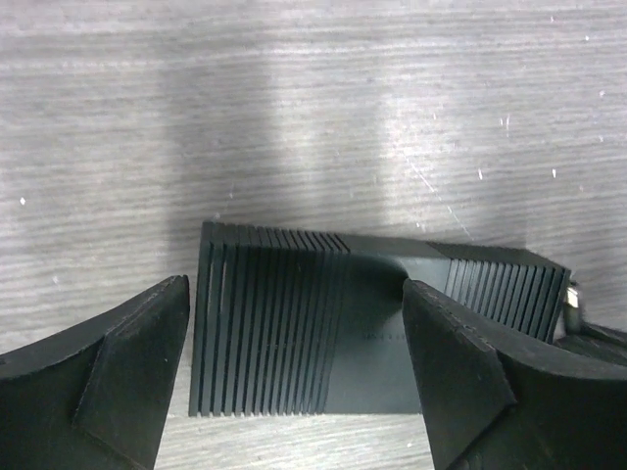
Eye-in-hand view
<question>Camera-wise, the spot at pixel (565, 313) or the spot at pixel (344, 346), which is closer?</question>
<answer>the spot at pixel (344, 346)</answer>
<question>Please determine how far apart the spot at pixel (344, 346) and the spot at pixel (584, 307) are. I need it in cm.</question>
<answer>12.8 centimetres</answer>
<question>Which is nearer to us in this shot, the spot at pixel (422, 160) or the spot at pixel (584, 307)?</question>
<answer>the spot at pixel (422, 160)</answer>
<question>If I'm looking through this camera, how far away is the spot at pixel (100, 45), in cm?</question>
<answer>13.8 centimetres</answer>
<question>how far away is the spot at pixel (348, 96) from the camera in this shot
I need it in cm.</question>
<answer>15.8 centimetres</answer>
<question>i need the depth for the spot at pixel (270, 237)
I need it in cm.</question>
<answer>14.7 centimetres</answer>
